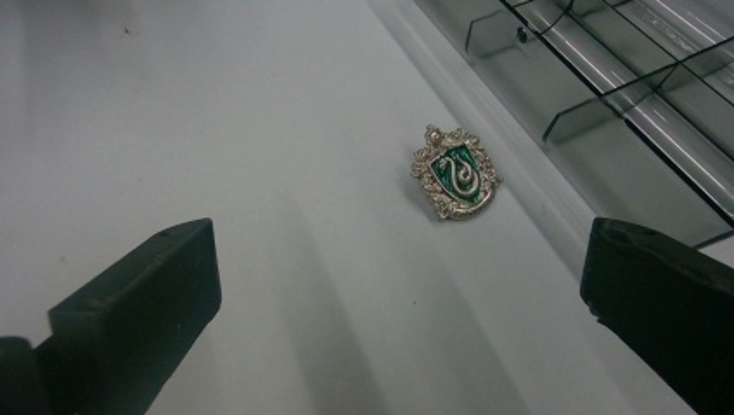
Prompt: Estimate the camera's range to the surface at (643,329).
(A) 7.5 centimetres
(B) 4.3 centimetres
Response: A

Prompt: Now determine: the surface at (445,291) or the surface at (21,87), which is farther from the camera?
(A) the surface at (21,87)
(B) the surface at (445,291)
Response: A

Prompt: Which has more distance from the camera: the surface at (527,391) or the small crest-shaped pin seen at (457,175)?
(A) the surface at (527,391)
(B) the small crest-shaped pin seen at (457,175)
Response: B

